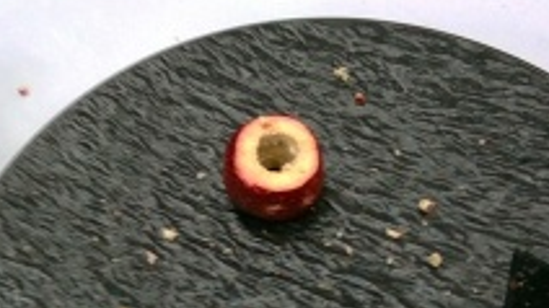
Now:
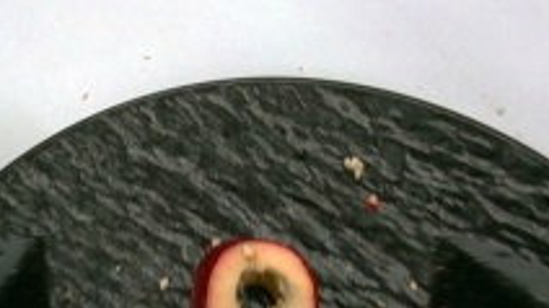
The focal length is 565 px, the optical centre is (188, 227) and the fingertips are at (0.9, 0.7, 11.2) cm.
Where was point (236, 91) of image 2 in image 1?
[246, 33]
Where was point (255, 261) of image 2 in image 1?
[270, 128]
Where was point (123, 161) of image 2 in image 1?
[159, 94]
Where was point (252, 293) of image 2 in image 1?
[269, 157]
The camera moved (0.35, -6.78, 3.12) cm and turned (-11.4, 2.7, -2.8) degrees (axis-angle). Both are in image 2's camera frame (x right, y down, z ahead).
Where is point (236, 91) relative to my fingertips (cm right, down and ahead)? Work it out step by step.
Same point in image 1: (246, 33)
Lens distortion: small
With the camera's turn undone = (246, 33) rotated by (11.4, -2.7, 2.8) degrees = (237, -100)
Disparity in y = -100 - 91 = -191 px
Pixels from centre = -100 - 227 = -327 px
Depth = (focal length * move down - pixels from centre * move ahead) / disparity = (565 * (-6.78) - (-327) * 3.12) / (-191) = (-3830.7 - (-1020.24)) / (-191) = -2810.46 / (-191) = 14.7 cm
Right of the camera = (x - centre x) * depth / focal length = (236 - 188) * 14.7 / 565 = 1.2 cm
Down from the camera = (y - centre y) * depth / focal length = (91 - 227) * 14.7 / 565 = -3.5 cm
Offset = (right, down, depth) - fingertips = (1.2, -3.5, 14.7) - (0.9, 0.7, 11.2) = (0.3, -4.2, 3.5) cm
Is that point where the fingertips would close? no
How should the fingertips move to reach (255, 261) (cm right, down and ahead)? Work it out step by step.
Same point in image 1: (270, 128)
Lens distortion: small
With the camera's turn undone = (270, 128) rotated by (11.4, -2.7, 2.8) degrees = (255, 11)
Disparity in y = 11 - 261 = -250 px
Pixels from centre = 11 - 227 = -216 px
Depth = (focal length * move down - pixels from centre * move ahead) / disparity = (565 * (-6.78) - (-216) * 3.12) / (-250) = (-3830.7 - (-673.92)) / (-250) = -3156.78 / (-250) = 12.6 cm
Right of the camera = (x - centre x) * depth / focal length = (255 - 188) * 12.6 / 565 = 1.5 cm
Down from the camera = (y - centre y) * depth / focal length = (261 - 227) * 12.6 / 565 = 0.8 cm
Offset = (right, down, depth) - fingertips = (1.5, 0.8, 12.6) - (0.9, 0.7, 11.2) = (0.6, 0.1, 1.4) cm
Is that point where the fingertips would close? maybe
